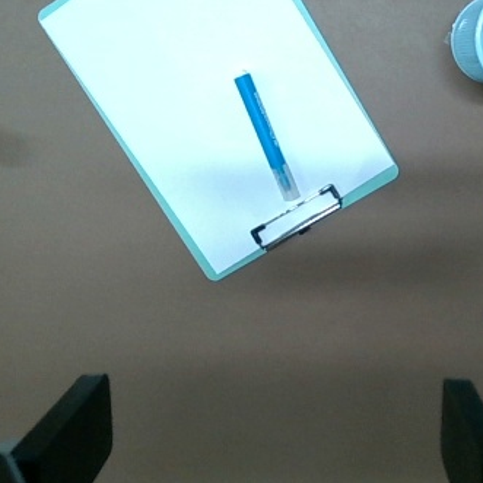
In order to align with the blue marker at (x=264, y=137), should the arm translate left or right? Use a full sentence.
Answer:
To grasp the blue marker at (x=264, y=137), the jaws have to slide left.
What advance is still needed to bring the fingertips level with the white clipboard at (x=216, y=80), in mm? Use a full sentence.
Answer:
Only counting the approach direction, the white clipboard at (x=216, y=80) is forward of the fingertip plane by 392 mm.
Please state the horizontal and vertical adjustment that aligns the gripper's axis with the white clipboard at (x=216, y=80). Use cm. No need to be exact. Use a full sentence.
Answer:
To line the gripper up with the white clipboard at (x=216, y=80) in its own frame, it should move 8 cm to the left and 12 cm up.
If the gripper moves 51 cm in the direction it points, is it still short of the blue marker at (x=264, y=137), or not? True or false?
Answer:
false
